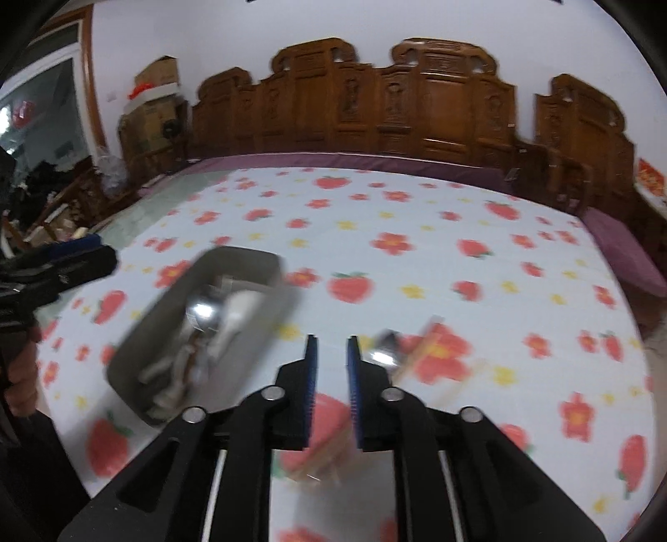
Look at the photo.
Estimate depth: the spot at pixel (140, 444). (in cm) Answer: Close to 16cm.
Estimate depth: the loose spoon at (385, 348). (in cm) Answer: Close to 22cm.
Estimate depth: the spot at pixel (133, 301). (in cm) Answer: Close to 31cm.
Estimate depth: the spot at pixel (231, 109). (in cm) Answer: Close to 132cm.
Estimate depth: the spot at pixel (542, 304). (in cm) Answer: Close to 25cm.
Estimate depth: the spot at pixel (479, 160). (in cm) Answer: Close to 94cm.
